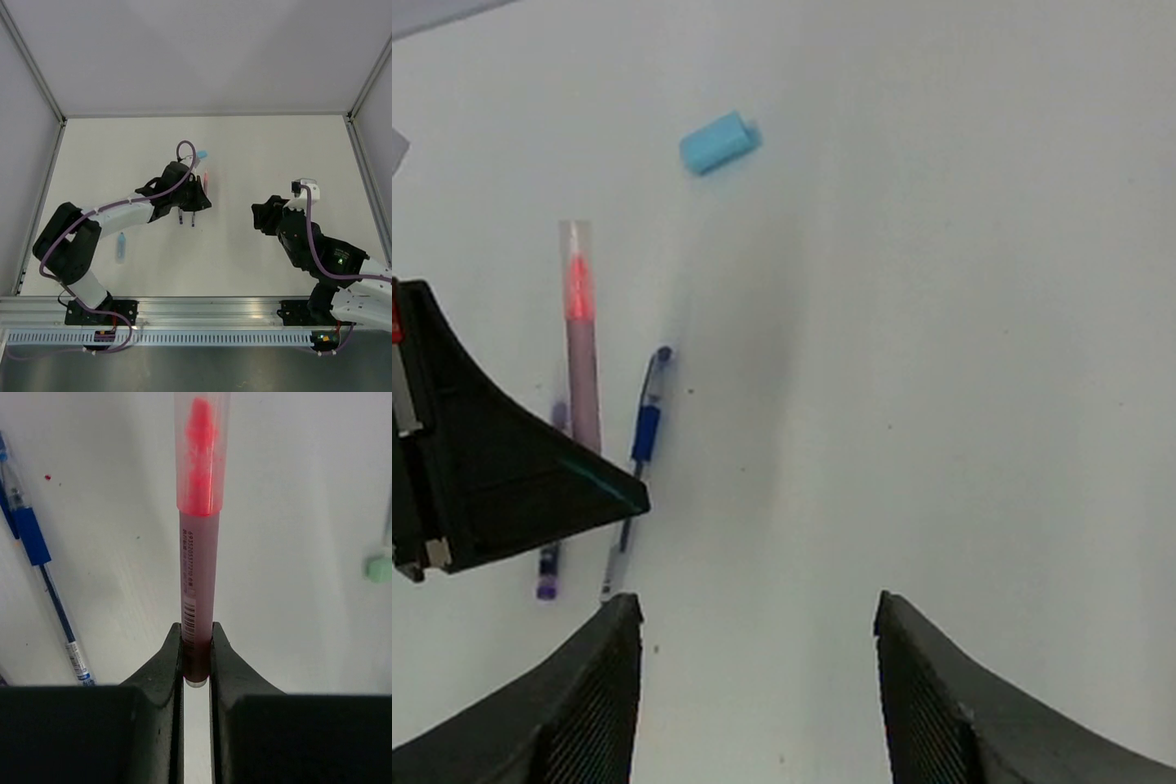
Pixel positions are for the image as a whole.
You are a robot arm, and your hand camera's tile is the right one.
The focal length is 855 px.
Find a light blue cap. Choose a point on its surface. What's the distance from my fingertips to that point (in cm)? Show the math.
Where the fingertips would meet: pixel (756, 620), depth ≈ 14.9 cm
Light blue cap: pixel (719, 142), depth ≈ 48.8 cm
Ahead = object depth - fingertip depth = 48.8 - 14.9 = 33.9 cm
Right of the fingertips ≈ -2.5 cm
Down from the fingertips ≈ -22.7 cm
Distance = √(ahead² + right² + down²) = √(33.9² + (-2.5)² + (-22.7)²) = 40.9 cm
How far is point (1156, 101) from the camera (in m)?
0.408
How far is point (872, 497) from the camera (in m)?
0.391
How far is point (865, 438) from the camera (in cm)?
40.3
